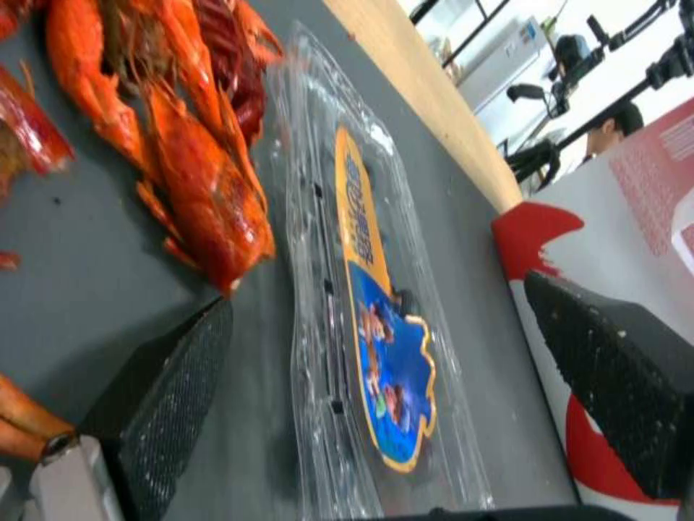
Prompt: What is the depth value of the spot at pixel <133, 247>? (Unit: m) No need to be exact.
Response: 0.11 m from the camera.

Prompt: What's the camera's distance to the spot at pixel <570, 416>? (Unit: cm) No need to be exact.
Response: Its depth is about 38 cm.

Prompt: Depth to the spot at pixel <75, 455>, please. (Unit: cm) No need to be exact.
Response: Estimated at 6 cm.

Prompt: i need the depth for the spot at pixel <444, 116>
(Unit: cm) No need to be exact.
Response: 53 cm.

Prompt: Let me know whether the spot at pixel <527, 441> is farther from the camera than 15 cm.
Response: yes

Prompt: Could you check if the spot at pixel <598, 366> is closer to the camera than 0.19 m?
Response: yes

